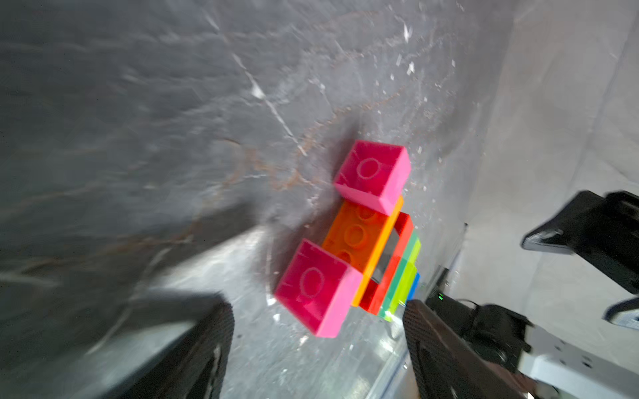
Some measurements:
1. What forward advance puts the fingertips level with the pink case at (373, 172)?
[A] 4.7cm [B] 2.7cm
A
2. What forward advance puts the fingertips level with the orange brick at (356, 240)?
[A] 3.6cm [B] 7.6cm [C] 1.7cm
A
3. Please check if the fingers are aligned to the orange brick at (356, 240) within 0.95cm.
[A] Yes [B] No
B
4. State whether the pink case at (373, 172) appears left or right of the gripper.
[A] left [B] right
B
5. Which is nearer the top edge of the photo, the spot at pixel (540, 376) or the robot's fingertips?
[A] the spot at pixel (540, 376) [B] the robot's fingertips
B
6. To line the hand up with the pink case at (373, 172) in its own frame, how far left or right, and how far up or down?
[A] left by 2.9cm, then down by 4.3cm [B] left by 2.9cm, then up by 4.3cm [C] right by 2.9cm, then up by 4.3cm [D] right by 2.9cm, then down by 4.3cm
C
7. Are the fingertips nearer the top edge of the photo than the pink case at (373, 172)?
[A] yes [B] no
B
